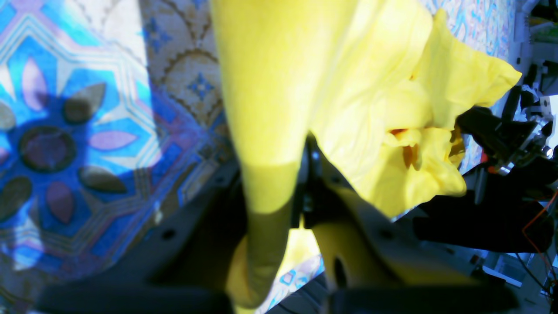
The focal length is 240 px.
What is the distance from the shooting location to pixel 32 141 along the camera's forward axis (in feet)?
0.28

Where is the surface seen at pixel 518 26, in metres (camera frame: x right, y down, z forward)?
(0.607, -0.343, 0.597)

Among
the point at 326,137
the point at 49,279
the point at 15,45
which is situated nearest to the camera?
the point at 15,45

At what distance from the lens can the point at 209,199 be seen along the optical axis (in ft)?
0.26

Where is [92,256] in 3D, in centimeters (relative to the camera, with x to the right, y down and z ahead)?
(-8.5, 4.4, 10.5)

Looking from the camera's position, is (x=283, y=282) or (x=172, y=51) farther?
(x=283, y=282)

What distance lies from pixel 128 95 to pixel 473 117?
42.4 cm

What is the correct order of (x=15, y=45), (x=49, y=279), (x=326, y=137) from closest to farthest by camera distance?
(x=15, y=45) < (x=49, y=279) < (x=326, y=137)

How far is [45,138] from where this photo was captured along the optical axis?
3.39 inches

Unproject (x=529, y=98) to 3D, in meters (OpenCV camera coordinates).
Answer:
(0.743, -0.184, 0.702)

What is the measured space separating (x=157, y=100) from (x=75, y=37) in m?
0.03

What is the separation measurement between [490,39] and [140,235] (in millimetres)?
619

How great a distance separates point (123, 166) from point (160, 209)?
0.093 ft

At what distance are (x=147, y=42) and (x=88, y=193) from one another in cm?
6.8

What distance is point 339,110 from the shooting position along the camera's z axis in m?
0.17

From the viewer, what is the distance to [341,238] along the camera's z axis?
7.8 centimetres

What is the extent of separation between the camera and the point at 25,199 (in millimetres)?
86

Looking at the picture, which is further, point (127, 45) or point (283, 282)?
point (283, 282)

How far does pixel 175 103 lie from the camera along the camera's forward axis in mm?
112

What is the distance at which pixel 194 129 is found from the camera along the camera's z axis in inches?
4.76

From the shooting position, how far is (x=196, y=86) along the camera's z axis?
0.12 meters

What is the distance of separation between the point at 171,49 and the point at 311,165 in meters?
0.08

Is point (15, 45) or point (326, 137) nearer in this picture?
point (15, 45)
